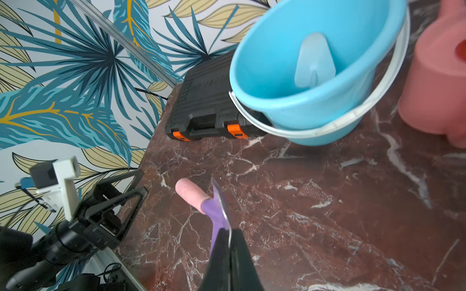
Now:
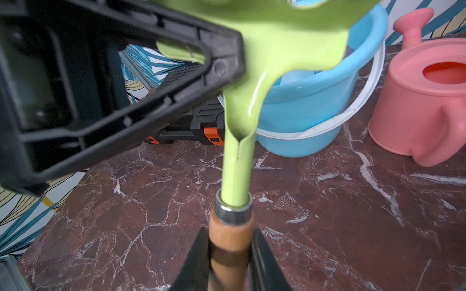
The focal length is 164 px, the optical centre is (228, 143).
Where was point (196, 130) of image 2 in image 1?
[220, 128]
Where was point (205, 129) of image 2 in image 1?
[229, 127]
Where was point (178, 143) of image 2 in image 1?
[207, 139]
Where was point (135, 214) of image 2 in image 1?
[181, 203]
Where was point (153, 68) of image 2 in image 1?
[173, 66]
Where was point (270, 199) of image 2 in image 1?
[294, 186]
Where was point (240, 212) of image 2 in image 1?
moved
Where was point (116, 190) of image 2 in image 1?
[162, 184]
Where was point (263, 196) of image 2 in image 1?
[288, 184]
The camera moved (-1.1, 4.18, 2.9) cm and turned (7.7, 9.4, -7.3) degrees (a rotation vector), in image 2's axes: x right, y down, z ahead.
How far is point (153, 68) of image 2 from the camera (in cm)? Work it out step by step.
Same point in image 1: (173, 66)
Lens distortion: small, but non-square pixels can throw off triangulation
Estimated depth ≈ 75.8 cm
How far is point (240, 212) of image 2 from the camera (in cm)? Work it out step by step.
Same point in image 1: it moved, so can't triangulate
Estimated depth ≈ 7.0 cm
